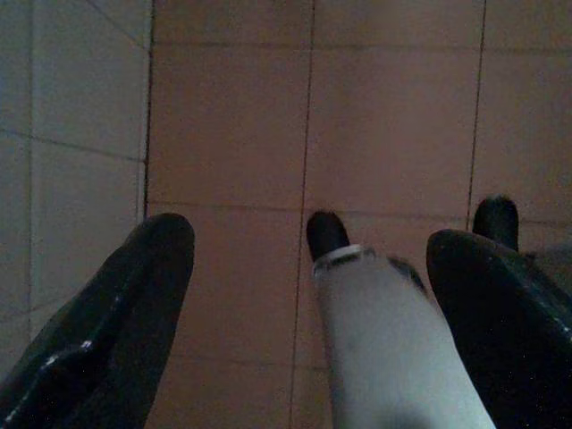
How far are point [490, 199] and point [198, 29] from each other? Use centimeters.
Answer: approximately 59.2 cm
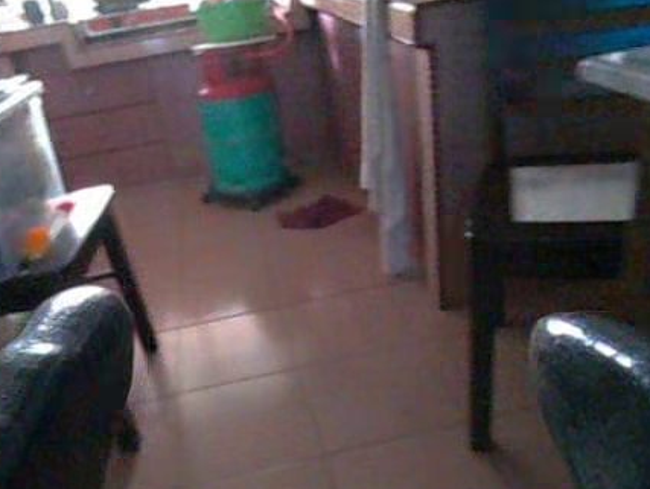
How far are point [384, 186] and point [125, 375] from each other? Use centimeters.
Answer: approximately 150.5 cm
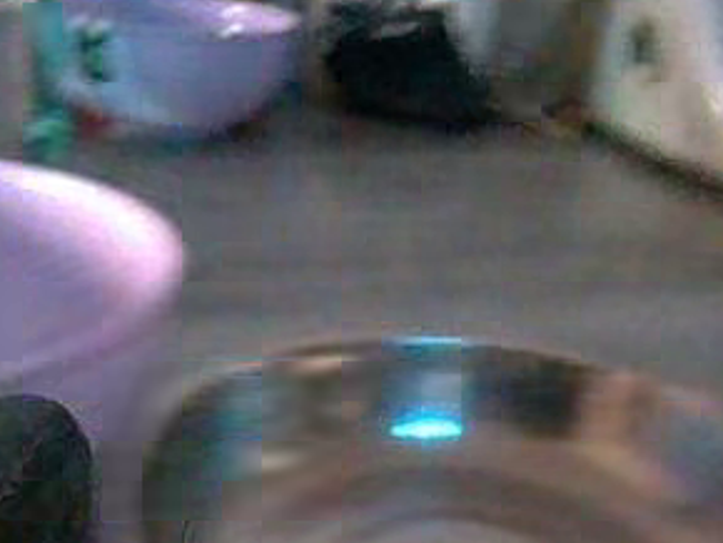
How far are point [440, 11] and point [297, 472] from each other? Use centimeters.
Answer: approximately 48.8 cm
